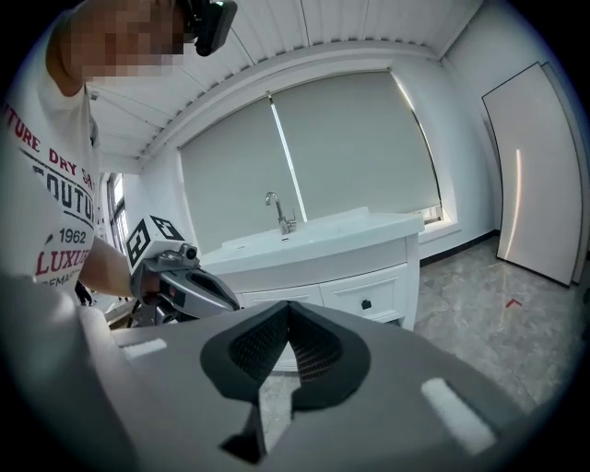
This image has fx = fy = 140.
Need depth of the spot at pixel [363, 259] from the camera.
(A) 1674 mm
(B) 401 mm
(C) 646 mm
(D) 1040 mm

(B) 401 mm

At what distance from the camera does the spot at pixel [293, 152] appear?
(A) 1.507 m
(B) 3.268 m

(A) 1.507 m

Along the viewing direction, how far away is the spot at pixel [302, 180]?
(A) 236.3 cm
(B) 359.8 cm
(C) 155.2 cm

(C) 155.2 cm

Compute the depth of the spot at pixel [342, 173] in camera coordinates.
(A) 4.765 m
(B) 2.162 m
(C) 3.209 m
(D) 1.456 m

(D) 1.456 m

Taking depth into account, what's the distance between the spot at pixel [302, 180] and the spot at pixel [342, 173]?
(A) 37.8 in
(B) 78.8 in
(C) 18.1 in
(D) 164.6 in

(C) 18.1 in

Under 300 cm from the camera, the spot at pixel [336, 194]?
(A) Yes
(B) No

(A) Yes

